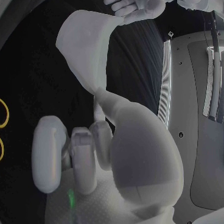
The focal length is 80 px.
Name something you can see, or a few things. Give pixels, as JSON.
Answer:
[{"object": "mask", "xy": [87, 47]}]

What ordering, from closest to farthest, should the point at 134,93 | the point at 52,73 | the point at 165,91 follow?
the point at 52,73 < the point at 134,93 < the point at 165,91

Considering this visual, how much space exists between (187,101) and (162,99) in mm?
489

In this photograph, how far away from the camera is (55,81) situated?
0.434 m

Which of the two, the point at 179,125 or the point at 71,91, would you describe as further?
the point at 179,125

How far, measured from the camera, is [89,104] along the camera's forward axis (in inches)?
23.10

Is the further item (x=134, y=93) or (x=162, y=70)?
(x=162, y=70)

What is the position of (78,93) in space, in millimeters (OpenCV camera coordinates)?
(-227, -101, 536)

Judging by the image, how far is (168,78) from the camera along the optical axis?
4.887 feet

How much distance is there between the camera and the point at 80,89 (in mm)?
541

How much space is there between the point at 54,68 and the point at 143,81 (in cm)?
105.7

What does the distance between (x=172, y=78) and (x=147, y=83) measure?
868 mm

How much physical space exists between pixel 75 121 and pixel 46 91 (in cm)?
24.5

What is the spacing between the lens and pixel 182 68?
132.0cm

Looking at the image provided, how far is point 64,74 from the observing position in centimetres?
47.2

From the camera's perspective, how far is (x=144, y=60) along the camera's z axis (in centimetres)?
112.3

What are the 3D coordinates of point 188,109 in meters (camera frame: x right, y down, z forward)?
(1.290, -0.064, 1.011)

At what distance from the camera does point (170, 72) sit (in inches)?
59.90
